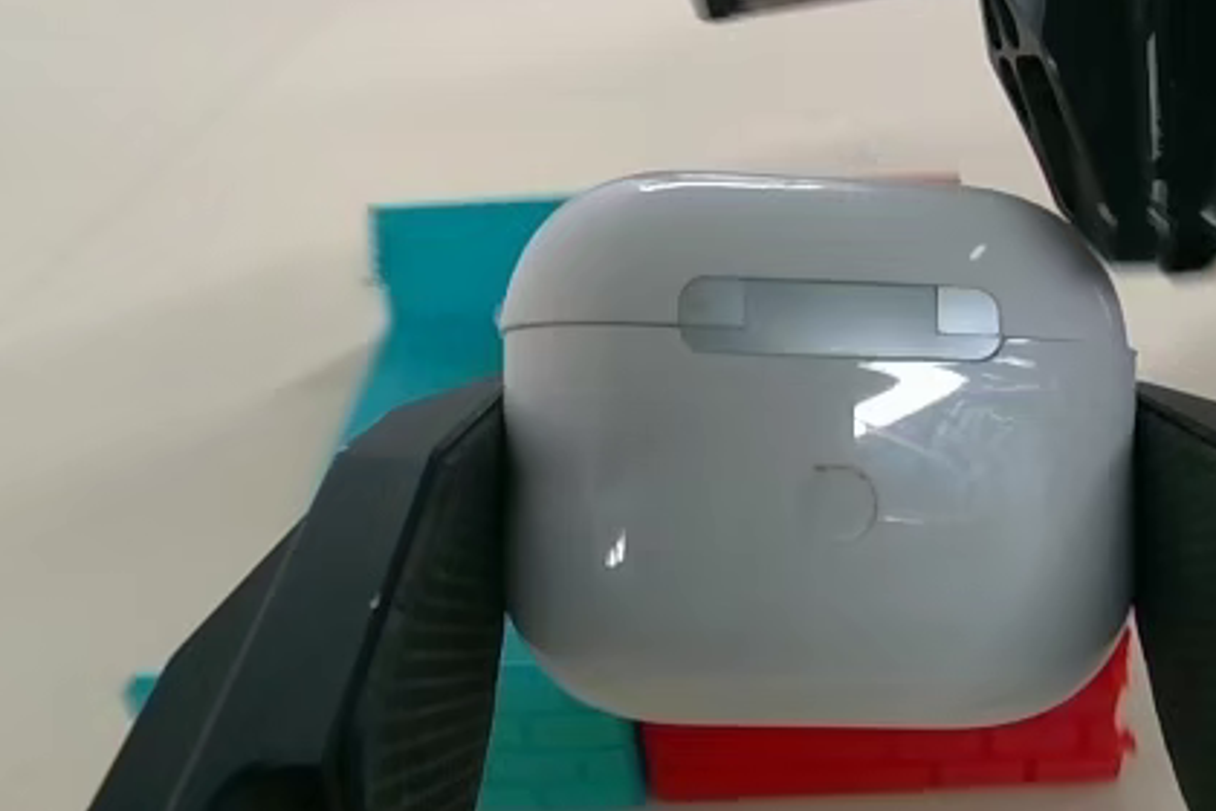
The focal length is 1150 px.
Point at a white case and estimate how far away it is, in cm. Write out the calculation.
Location: (817, 415)
Edges: (511, 445), (1128, 456)
Apparent size = √((1128 − 511)² + (456 − 445)²) = 617 px
Actual size ≈ 4.9 cm
Depth = focal length × actual size / apparent size = 1150 × 4.9 / 617 = 9.1 cm
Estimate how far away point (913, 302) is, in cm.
8.8
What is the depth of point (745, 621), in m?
0.088
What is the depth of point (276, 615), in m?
0.063
